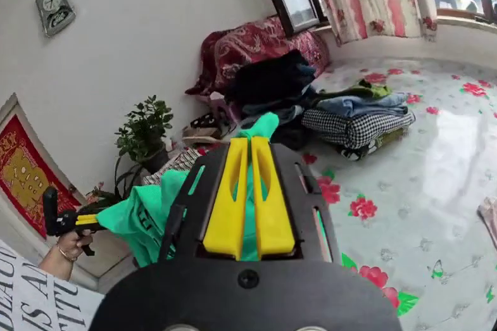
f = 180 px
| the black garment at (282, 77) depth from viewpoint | 69 cm |
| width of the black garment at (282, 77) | 18 cm |
